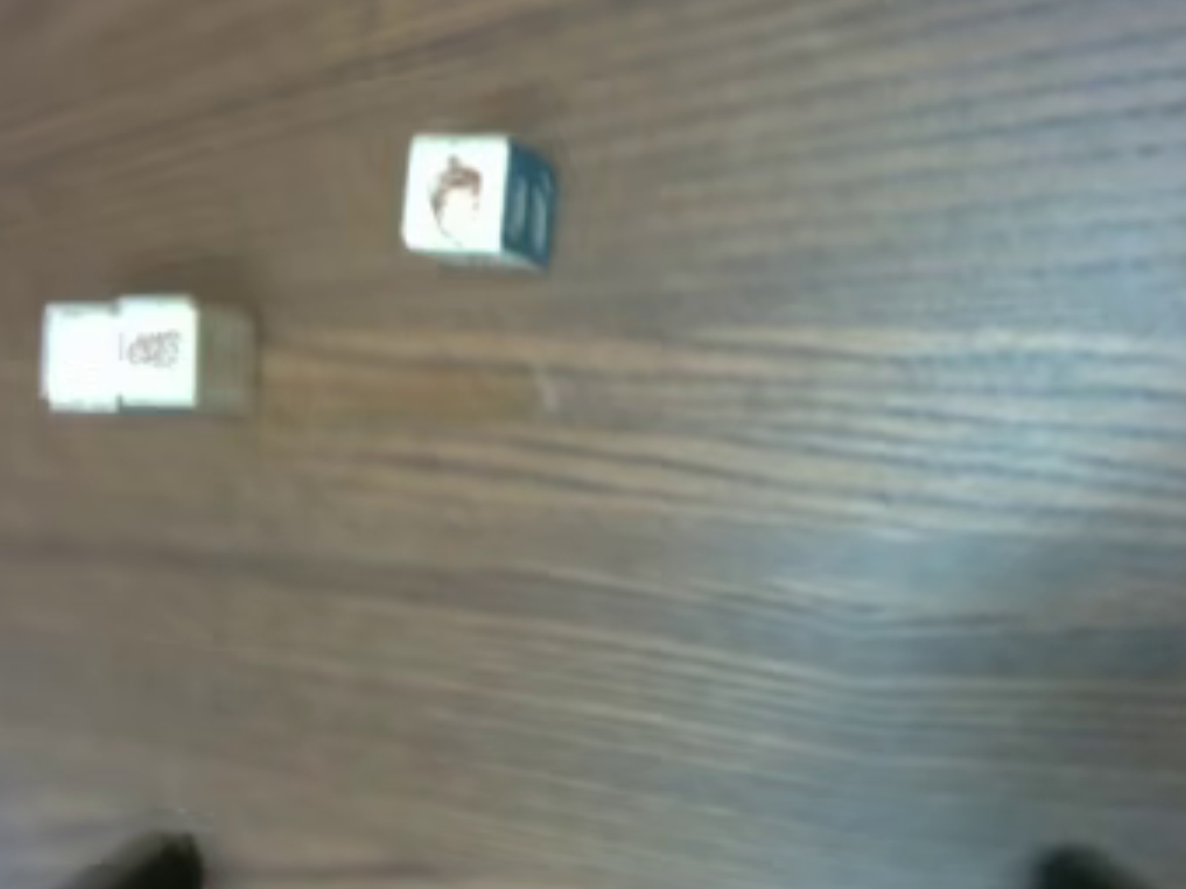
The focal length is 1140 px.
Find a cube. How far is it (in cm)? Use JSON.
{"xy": [477, 176], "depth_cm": 30.8}
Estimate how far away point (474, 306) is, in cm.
34.3
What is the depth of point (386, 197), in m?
0.35
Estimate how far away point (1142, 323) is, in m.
0.28
